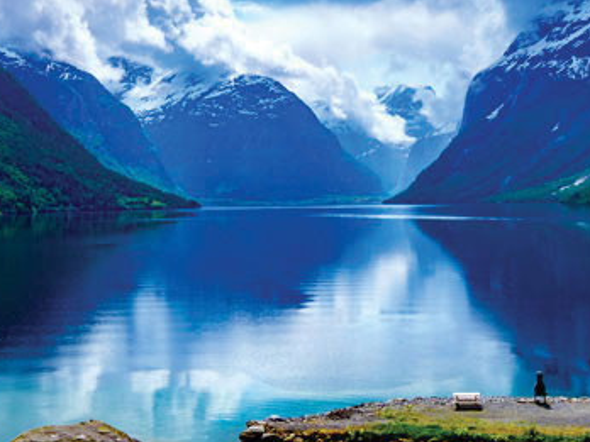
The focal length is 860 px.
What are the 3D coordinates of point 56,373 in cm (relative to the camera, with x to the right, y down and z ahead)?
(-1576, 1013, 5817)

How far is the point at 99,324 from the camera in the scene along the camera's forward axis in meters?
79.1

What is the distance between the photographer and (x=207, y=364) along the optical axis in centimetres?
6209

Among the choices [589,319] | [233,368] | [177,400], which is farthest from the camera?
[589,319]

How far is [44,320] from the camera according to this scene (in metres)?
79.9

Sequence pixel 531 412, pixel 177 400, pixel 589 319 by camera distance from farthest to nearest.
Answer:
pixel 589 319
pixel 177 400
pixel 531 412

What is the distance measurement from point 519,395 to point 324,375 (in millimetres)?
13726

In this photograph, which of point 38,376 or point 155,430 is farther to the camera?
point 38,376

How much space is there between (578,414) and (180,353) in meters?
34.0

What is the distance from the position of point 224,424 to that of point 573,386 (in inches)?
863

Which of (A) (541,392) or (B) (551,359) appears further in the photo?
(B) (551,359)

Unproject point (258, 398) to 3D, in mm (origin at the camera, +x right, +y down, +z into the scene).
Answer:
(-2157, 10692, 51890)

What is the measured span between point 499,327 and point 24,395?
41.8 m

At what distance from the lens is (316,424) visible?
40744 millimetres

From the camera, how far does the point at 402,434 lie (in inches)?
1507

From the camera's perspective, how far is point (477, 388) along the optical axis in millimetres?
53519

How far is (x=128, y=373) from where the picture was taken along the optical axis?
194 feet

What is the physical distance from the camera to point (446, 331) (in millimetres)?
75334

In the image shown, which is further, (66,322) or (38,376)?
(66,322)

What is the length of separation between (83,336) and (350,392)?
28.4 metres

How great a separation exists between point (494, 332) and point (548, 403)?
29.8 meters

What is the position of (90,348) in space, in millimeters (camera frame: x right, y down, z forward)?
(-15698, 9801, 67365)

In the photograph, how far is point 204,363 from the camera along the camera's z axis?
62737 mm
